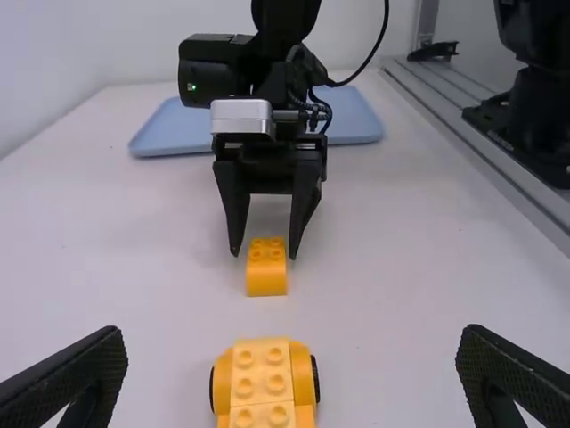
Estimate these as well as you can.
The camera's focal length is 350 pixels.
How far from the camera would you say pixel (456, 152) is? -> 47.0 cm
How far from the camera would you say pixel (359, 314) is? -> 26.1 cm
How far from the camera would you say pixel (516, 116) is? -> 36.7 cm
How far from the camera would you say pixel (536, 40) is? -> 30.3 cm
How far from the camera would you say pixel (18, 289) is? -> 29.6 cm
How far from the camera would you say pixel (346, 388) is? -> 21.5 cm
